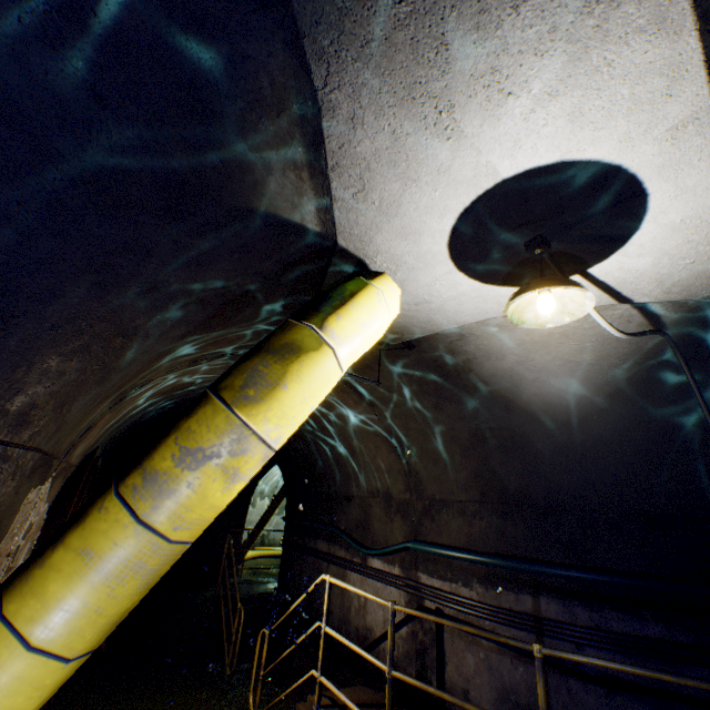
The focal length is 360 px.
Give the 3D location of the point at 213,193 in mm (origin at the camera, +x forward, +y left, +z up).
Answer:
(2016, 803, 916)

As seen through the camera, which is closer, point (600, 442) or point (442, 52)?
point (442, 52)

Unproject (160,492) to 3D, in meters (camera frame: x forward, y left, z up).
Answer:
(1.35, 0.74, -0.52)

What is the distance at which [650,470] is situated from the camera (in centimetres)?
361

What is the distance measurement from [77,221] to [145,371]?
201 cm

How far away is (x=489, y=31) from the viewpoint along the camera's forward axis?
4.39 ft

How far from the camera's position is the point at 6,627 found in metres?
1.17

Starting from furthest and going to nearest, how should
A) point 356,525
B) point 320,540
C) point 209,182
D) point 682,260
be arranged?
point 320,540 → point 356,525 → point 682,260 → point 209,182

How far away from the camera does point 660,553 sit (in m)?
3.49

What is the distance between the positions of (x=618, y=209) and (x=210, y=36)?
2.22 metres

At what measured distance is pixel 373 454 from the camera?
603 centimetres

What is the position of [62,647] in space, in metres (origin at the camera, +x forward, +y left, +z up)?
(1.22, 1.00, -1.00)

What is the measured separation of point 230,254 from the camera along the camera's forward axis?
248 centimetres

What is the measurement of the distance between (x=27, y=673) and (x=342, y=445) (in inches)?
222

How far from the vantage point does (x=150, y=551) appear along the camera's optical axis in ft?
4.38

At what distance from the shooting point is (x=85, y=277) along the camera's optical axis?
193 cm

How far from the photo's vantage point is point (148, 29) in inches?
53.2

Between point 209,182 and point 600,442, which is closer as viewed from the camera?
point 209,182

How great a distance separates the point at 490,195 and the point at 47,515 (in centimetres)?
543

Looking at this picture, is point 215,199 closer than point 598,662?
Yes

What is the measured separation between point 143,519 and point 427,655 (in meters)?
4.89

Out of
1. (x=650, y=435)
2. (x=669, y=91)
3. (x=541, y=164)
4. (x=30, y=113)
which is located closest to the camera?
(x=30, y=113)

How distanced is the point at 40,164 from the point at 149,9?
758mm
